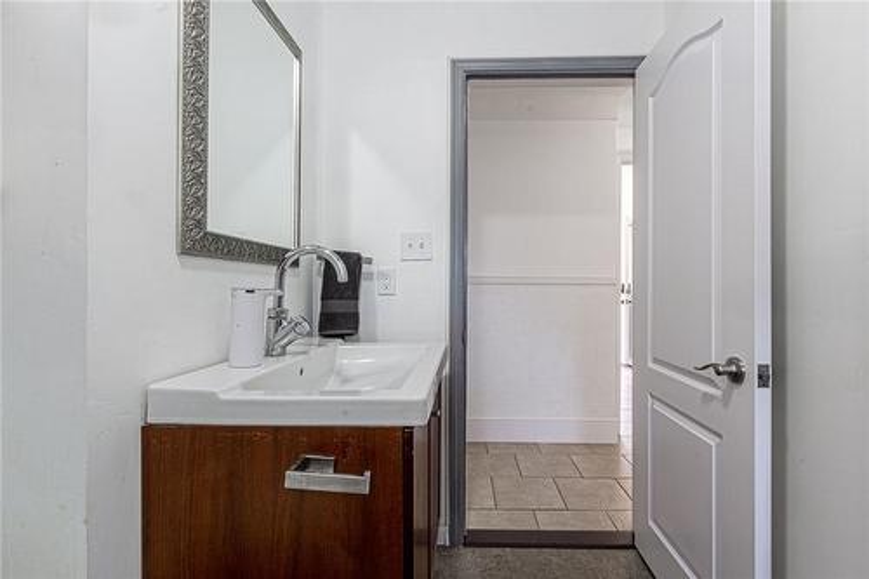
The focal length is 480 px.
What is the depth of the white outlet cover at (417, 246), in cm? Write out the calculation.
Edges: (401, 246), (432, 246)
Physical size ≈ 12.7 cm
Size in pixels = 432 - 401 = 31 px
Distance = focal length × physical size / size in pixels = 480 × 12.7 / 31 = 196.6 cm
